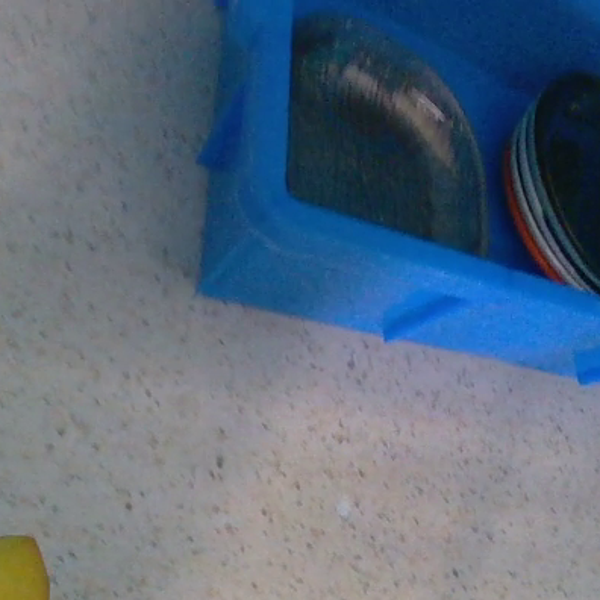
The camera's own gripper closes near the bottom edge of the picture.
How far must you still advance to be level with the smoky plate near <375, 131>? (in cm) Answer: That'd be 27.2 centimeters.
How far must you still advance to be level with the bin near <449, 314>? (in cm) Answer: That'd be 16.2 centimeters.
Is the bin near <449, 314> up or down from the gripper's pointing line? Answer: In the tool frame, pointing straight at the bin near <449, 314> requires the gripper to move down.
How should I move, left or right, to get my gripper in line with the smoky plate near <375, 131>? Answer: For the smoky plate near <375, 131>, it's right.
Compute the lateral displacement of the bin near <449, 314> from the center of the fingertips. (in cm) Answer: That's 4.6 centimeters to the right.
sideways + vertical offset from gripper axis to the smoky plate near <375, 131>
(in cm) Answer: Shift 1.9 centimeters to the right and 3.7 centimeters up.
